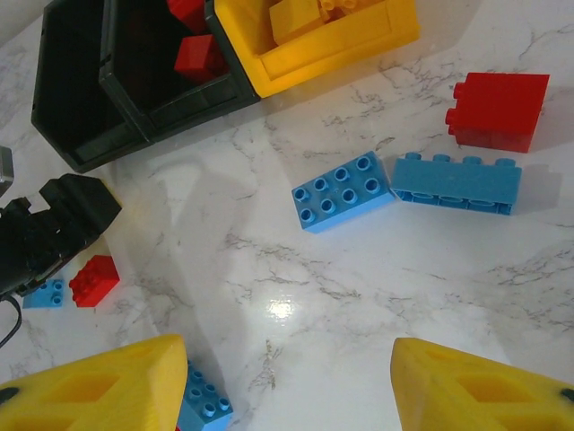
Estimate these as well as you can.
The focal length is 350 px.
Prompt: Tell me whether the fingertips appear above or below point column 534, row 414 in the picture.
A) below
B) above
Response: B) above

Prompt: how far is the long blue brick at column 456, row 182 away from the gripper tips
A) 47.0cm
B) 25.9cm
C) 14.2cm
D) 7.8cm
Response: C) 14.2cm

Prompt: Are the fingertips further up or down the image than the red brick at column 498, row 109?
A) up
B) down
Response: B) down

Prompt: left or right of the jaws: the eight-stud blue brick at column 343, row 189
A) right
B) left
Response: A) right

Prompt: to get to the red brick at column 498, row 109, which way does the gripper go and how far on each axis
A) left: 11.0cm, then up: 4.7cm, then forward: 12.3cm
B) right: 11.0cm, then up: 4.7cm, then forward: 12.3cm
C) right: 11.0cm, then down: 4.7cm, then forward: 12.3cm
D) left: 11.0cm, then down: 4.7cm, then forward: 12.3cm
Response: B) right: 11.0cm, then up: 4.7cm, then forward: 12.3cm

